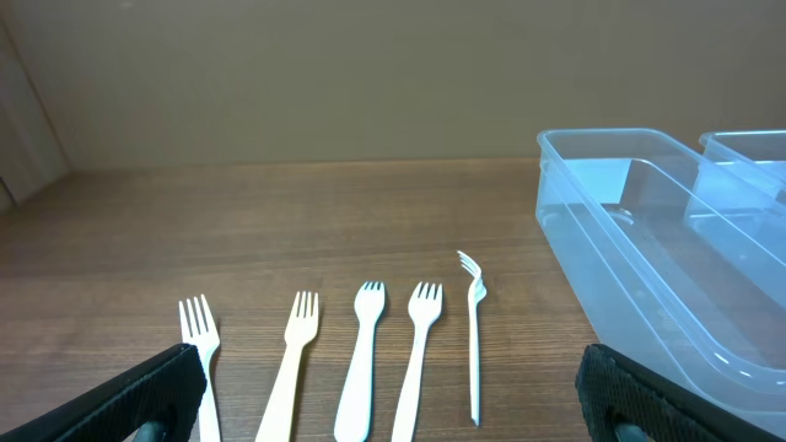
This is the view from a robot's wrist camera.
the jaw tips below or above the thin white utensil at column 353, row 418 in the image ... above
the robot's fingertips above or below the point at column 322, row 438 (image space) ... above
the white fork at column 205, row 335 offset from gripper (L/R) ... left: 15.4 centimeters
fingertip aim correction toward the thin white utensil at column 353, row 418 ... left: 2.6 centimeters / down: 15.7 centimeters
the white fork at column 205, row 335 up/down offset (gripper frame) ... down: 15.5 centimeters
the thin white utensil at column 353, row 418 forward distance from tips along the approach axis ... 10.6 centimeters
